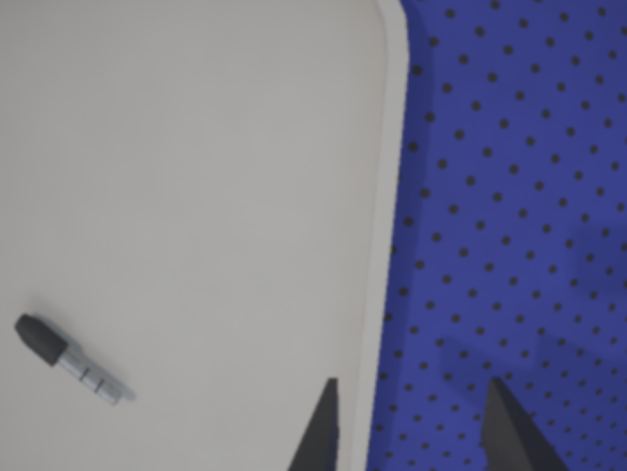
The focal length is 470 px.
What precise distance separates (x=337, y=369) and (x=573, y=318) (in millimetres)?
90

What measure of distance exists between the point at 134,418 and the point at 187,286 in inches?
2.71

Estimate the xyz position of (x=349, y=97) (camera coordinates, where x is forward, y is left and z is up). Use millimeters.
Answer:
(138, -10, 42)

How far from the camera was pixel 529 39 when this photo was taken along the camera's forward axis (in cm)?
13.0

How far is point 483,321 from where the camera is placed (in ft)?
0.511

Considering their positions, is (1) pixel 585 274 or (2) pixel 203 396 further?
(2) pixel 203 396

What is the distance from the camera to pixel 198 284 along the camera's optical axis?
0.517ft

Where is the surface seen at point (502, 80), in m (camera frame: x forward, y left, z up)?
(0.134, -0.059, 0.050)

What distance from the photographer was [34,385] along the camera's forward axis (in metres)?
0.178

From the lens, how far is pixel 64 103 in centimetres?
14.5

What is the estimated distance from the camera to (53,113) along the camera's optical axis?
146 millimetres

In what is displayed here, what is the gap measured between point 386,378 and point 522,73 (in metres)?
0.117

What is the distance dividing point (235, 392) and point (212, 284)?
0.143 feet

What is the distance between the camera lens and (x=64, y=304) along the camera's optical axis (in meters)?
0.165

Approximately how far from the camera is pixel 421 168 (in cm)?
14.4
